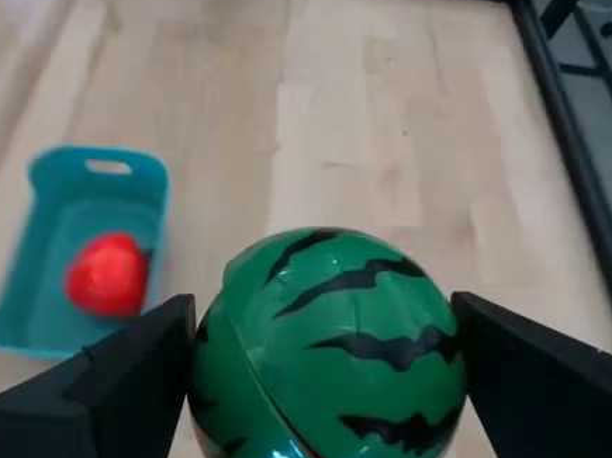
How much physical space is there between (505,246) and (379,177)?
0.423 feet

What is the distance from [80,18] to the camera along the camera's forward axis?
0.48m

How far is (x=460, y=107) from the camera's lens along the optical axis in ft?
1.66

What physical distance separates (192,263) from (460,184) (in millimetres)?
265

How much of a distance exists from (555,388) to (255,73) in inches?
18.12

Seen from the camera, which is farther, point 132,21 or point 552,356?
point 132,21

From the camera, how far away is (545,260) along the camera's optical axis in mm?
420

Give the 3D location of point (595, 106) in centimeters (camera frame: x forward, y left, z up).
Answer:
(191.4, -116.9, 49.7)

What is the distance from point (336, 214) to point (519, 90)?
0.951 ft

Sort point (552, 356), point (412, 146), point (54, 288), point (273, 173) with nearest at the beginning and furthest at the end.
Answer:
point (552, 356) < point (54, 288) < point (273, 173) < point (412, 146)

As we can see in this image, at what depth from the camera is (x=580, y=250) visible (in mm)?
432

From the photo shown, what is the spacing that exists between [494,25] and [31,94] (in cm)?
54.5

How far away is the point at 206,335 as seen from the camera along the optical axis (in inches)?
3.49

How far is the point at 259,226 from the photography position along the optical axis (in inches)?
15.29

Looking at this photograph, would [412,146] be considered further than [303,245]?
Yes

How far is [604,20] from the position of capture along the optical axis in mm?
2228

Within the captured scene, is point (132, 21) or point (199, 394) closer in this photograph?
point (199, 394)

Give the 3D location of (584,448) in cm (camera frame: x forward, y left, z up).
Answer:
(6.7, -4.0, -3.2)

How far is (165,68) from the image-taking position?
46.5 cm

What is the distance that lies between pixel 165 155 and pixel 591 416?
1.294ft

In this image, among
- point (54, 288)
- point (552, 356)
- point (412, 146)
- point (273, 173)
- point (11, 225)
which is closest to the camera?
point (552, 356)

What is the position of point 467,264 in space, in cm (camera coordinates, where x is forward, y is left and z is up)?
(40.4, -14.0, -3.1)

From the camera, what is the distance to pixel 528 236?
43.1 cm
